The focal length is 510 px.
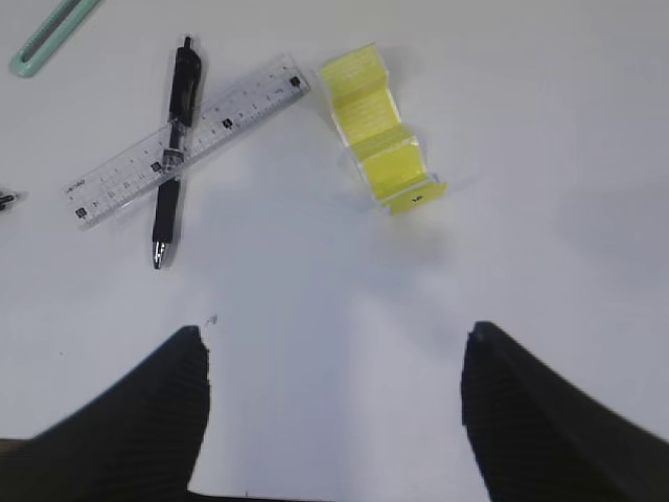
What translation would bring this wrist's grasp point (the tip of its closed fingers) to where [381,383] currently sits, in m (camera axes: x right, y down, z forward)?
(0.027, 0.061, 0.174)

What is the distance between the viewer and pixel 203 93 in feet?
1.074

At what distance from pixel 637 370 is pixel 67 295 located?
1.094 feet

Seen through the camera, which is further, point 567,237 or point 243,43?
point 243,43

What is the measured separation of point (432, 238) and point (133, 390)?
236 millimetres

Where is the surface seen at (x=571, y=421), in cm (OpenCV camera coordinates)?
(3.5, 2.8, 7.8)

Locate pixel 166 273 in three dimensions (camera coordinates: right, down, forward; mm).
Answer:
(-103, 25, 313)

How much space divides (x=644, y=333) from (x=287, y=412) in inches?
8.07

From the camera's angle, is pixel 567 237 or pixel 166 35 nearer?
pixel 567 237

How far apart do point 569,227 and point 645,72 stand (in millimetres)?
105

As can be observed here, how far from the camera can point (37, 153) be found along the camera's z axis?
1.081 ft

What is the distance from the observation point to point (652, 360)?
0.938ft

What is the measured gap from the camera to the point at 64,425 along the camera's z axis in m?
0.078

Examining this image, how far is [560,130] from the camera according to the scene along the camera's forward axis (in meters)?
0.308

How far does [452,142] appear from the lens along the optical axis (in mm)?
312

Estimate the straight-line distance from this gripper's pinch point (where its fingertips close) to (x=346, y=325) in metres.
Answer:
0.182

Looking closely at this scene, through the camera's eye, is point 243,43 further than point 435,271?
Yes

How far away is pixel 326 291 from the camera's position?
30.4cm

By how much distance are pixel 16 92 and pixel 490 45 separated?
305 millimetres

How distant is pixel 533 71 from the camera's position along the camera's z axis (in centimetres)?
31.4

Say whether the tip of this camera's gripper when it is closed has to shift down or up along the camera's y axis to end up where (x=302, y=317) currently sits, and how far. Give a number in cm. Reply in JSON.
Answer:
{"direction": "down", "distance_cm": 2.5}

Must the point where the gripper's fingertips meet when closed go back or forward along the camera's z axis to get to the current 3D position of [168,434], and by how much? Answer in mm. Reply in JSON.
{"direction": "back", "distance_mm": 27}

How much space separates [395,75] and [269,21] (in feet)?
0.293

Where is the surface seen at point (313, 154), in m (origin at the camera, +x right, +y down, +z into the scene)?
(-0.015, -0.048, 0.317)

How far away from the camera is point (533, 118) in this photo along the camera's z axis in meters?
0.310
